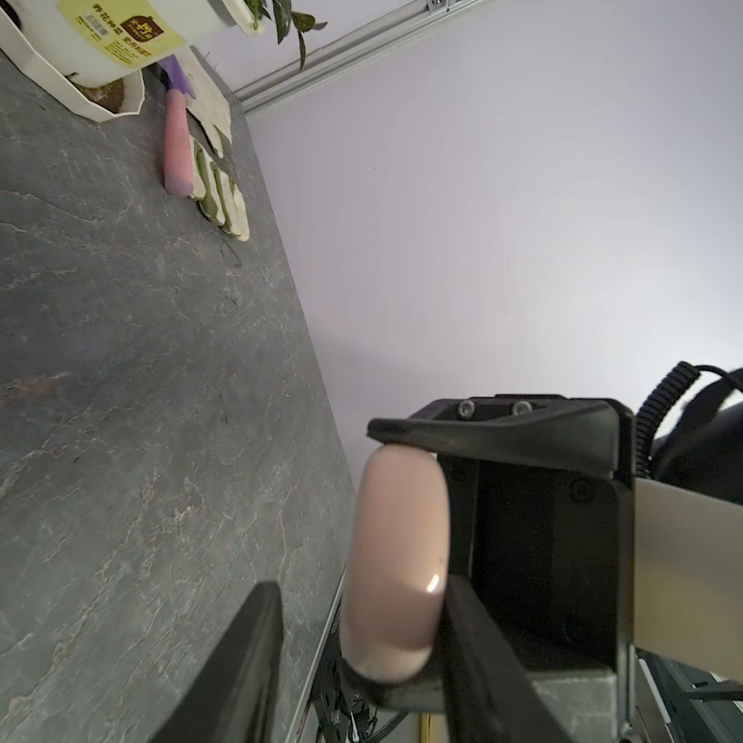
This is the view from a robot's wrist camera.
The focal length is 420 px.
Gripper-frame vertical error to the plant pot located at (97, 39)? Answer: Move 144 millimetres up.
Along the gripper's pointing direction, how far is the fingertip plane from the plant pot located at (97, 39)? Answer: 269 millimetres ahead.
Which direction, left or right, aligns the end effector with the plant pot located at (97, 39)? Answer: Left, as far as I can tell.
